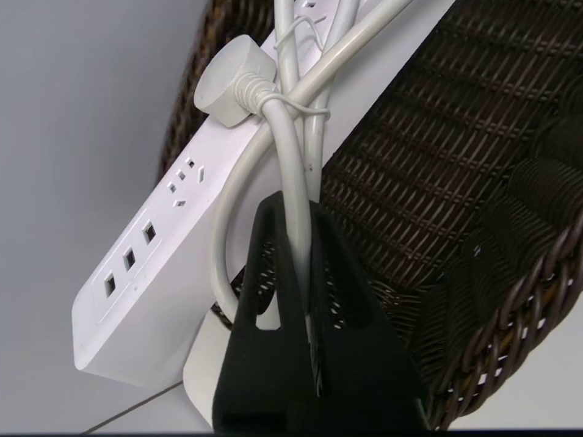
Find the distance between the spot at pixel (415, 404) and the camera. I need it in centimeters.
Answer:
Its depth is about 7.9 cm.
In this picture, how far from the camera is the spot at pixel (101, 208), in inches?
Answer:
9.1 in, roughly.
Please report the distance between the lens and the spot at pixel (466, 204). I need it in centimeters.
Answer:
Depth: 23.4 cm.
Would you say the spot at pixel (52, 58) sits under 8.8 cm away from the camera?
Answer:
no
